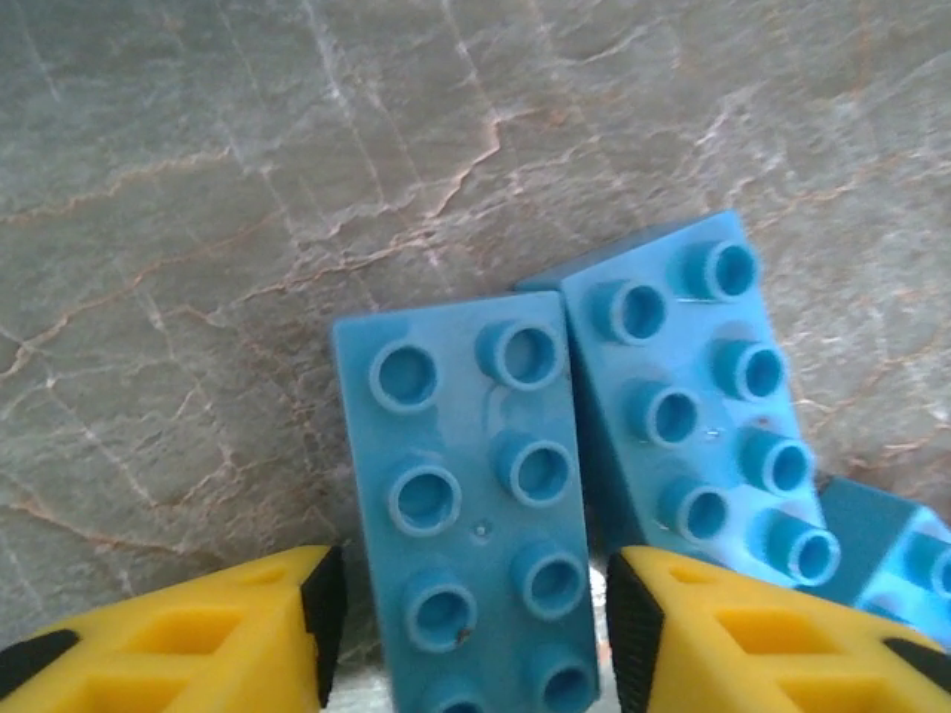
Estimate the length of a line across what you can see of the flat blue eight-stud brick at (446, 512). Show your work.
Physical size ≈ 3.1 cm
Edge pixels: (362, 521), (581, 499)
Size in the image = √((581 - 362)² + (521 - 499)²) = 220 px
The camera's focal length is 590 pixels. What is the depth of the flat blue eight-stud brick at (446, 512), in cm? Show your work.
Depth = focal length × physical size / size in the image = 590 × 3.1 / 220 = 8.3 cm
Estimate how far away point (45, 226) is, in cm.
8.0
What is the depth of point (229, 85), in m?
0.09
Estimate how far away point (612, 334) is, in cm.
8.0
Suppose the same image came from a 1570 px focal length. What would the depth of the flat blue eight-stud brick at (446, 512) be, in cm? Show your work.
Depth = focal length × physical size / size in the image = 1570 × 3.1 / 220 = 22.1 cm
